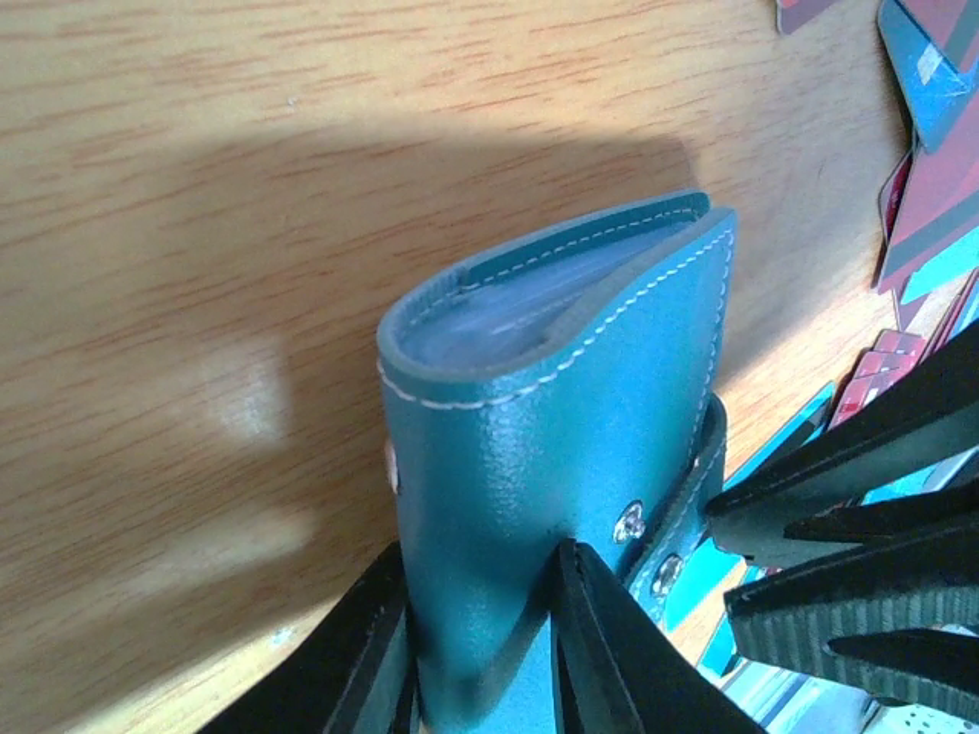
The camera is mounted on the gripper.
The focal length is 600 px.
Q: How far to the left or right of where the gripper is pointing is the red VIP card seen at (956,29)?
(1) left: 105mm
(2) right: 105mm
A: 2
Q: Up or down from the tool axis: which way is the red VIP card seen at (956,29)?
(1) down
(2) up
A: 2
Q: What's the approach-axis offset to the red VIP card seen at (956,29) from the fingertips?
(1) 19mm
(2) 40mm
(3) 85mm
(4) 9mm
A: 3
